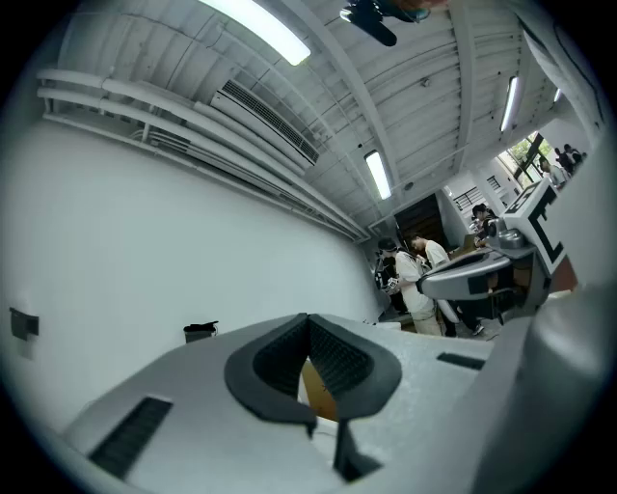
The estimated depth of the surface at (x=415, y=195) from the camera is 2.77 metres.
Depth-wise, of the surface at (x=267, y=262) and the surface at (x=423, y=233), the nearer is the surface at (x=267, y=262).
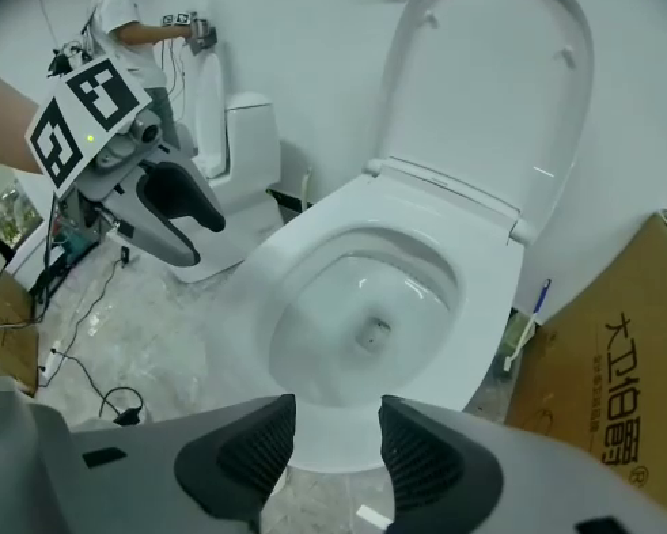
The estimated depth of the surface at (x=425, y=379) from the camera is 0.18 metres.
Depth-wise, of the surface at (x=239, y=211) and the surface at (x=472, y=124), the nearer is the surface at (x=472, y=124).
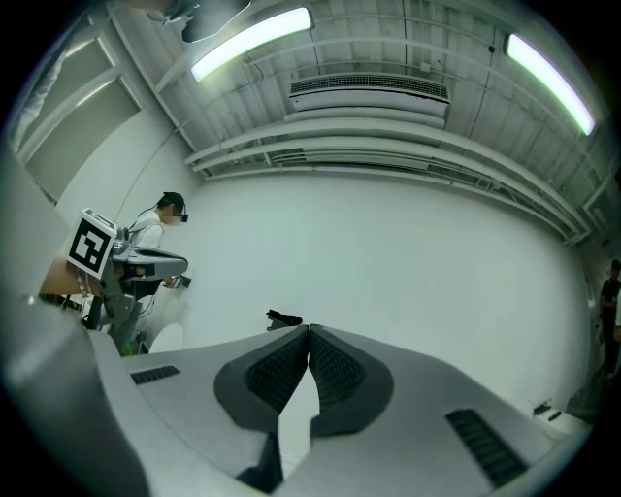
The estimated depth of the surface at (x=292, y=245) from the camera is 1.13 metres.
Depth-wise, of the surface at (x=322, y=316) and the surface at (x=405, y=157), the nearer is the surface at (x=322, y=316).
